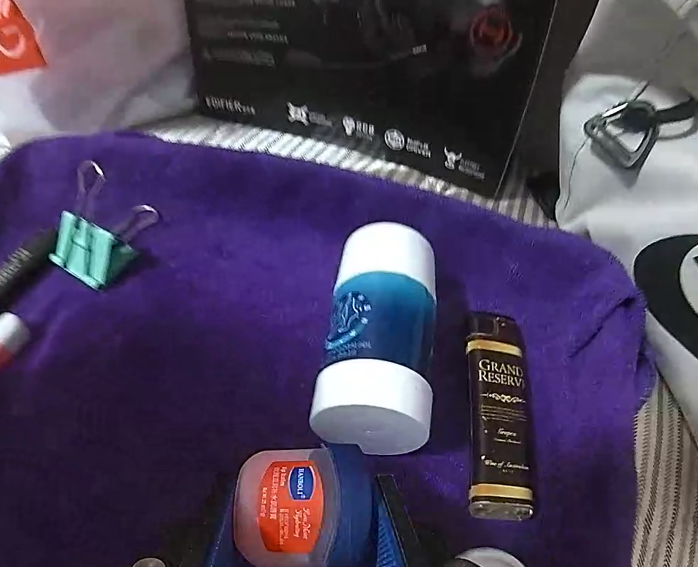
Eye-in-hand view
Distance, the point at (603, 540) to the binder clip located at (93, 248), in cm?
22.2
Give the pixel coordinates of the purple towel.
(167, 390)
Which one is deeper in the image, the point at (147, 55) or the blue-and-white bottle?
point at (147, 55)
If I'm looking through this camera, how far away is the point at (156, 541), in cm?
10.7
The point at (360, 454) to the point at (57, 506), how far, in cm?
10.5
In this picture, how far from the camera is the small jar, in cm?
9.4
